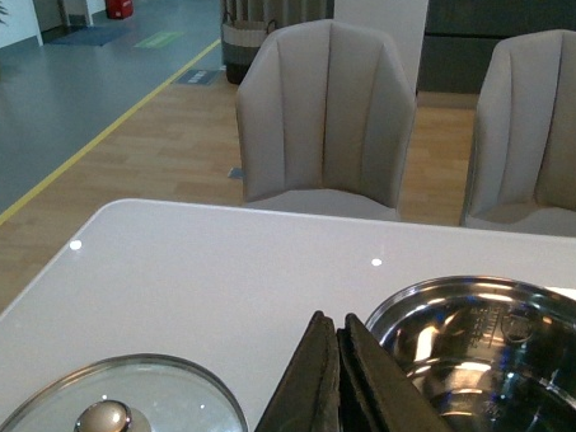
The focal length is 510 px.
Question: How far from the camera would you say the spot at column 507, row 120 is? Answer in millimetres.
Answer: approximately 1333 millimetres

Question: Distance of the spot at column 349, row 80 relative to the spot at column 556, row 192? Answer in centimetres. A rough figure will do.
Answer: approximately 67 centimetres

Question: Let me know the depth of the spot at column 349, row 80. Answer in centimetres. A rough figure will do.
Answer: approximately 139 centimetres

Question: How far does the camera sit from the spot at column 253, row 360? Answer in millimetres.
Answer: approximately 565 millimetres

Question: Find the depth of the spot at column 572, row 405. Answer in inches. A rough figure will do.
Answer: approximately 16 inches

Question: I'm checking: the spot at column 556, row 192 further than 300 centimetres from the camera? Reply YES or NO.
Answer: NO

